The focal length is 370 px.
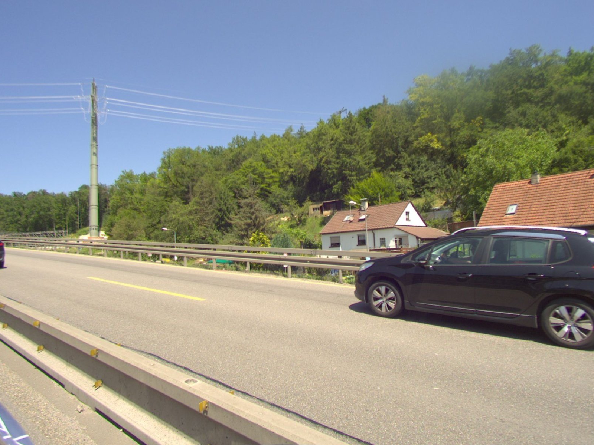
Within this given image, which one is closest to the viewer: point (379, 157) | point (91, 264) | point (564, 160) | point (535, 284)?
point (535, 284)

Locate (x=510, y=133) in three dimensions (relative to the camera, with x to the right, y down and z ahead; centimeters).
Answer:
(2341, -955, 4150)

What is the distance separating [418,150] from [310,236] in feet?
98.8

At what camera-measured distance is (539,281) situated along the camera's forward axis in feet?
16.2

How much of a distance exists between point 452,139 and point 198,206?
49247 mm

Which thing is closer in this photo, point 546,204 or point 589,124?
point 546,204

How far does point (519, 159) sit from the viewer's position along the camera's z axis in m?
39.3

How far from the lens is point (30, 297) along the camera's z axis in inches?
322

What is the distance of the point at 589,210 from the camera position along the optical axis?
1056 inches

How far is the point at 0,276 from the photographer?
475 inches

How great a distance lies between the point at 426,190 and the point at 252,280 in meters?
58.3

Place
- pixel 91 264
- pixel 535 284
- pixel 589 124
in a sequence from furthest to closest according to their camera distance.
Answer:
pixel 589 124 → pixel 91 264 → pixel 535 284

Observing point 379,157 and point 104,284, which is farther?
point 379,157

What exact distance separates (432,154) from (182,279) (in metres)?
68.1

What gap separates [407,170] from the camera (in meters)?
56.5

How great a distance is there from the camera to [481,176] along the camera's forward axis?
43.3 metres

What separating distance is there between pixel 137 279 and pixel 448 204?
45273 millimetres

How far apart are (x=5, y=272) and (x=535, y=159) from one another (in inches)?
1689

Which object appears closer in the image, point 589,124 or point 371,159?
point 589,124

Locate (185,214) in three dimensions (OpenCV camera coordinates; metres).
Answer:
(-22.04, -1.44, 72.73)

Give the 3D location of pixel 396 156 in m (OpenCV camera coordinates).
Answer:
(18.16, -11.86, 68.59)

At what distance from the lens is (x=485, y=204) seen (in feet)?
130

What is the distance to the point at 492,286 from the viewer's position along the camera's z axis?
17.4 feet
